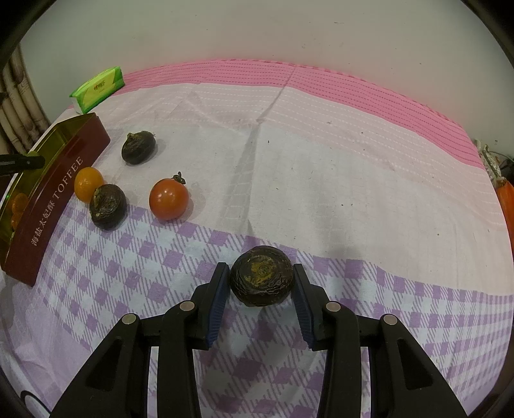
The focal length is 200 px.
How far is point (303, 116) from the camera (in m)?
0.216
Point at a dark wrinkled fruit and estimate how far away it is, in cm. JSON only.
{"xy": [108, 206], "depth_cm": 13.1}
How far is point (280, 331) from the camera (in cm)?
10.9
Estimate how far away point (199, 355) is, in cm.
9.9
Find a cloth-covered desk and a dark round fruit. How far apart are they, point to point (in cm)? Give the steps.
Cloth-covered desk: at (321, 167), depth ≈ 17.3 cm
Dark round fruit: at (261, 279), depth ≈ 10.3 cm
Difference in the image plane ≈ 9.8 cm
Depth difference = 17.3 - 10.3 = 7.0 cm
Total distance = √(difference in the image plane² + depth difference²) = √(9.8² + 7.0²) = 12.0 cm
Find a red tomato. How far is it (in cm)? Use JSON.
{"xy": [168, 199], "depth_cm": 12.9}
